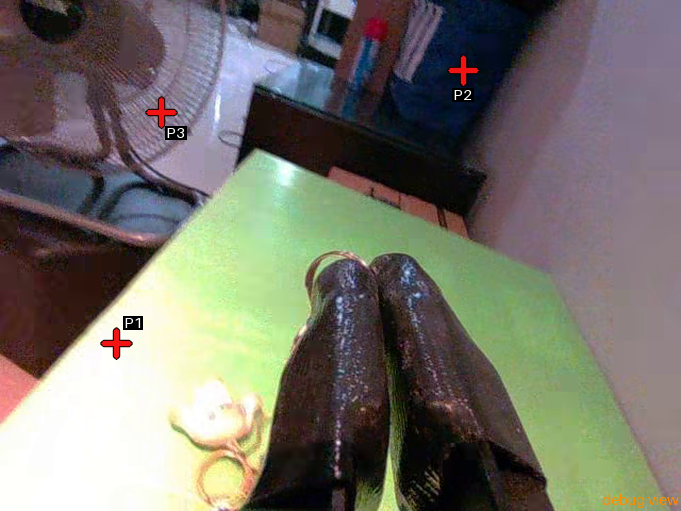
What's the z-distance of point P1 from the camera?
27.2 cm or so.
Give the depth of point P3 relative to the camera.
69.2 cm, roughly.
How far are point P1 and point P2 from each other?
97.2 cm or so.
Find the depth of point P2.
Approximately 100.4 cm.
